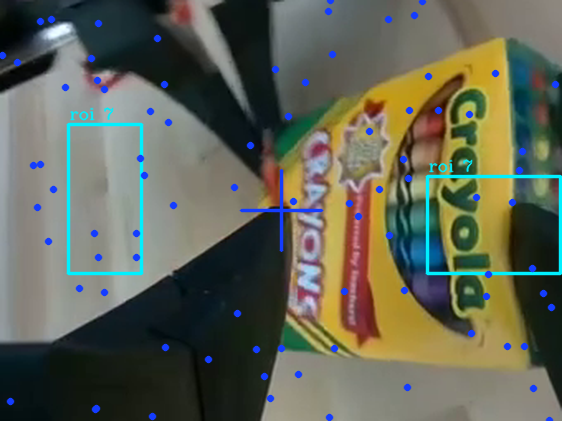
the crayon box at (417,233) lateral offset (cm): right by 0.2
